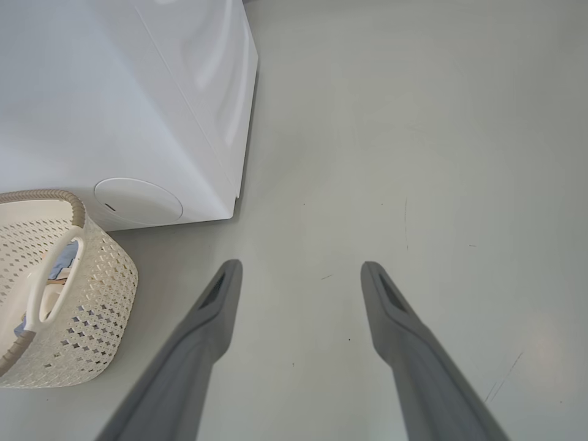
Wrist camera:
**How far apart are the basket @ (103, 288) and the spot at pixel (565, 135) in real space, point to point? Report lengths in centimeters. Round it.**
60 cm

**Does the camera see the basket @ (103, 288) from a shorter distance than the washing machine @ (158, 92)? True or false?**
False

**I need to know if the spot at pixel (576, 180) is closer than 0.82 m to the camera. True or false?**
True

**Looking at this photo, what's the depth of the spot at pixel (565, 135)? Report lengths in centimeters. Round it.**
38 cm

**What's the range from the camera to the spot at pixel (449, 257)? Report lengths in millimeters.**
330 mm

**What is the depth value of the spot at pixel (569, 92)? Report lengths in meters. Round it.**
0.42 m

